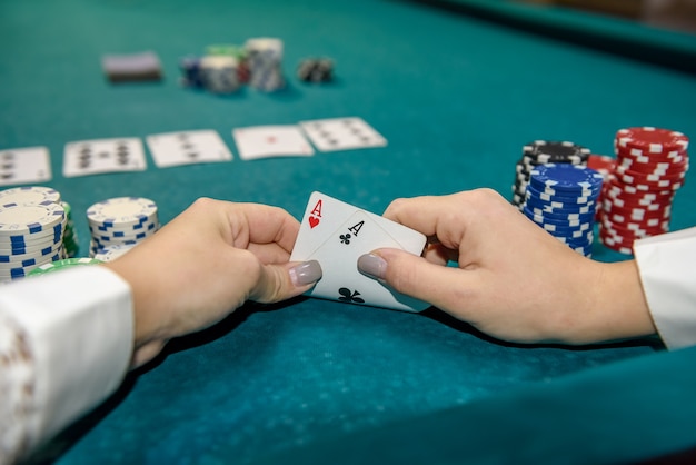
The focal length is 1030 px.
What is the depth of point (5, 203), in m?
0.59
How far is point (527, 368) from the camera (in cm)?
49.0
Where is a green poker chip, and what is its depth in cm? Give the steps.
Position in the image: (63, 265)
Edge pixels: (29, 273), (100, 260)
Apparent span = sqrt((100 - 29)^2 + (273 - 260)^2) = 72 px
Actual span ≈ 3.7 cm
Depth = focal length * actual span / apparent span = 1030 * 3.7 / 72 = 52.9 cm
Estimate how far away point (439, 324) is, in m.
0.52
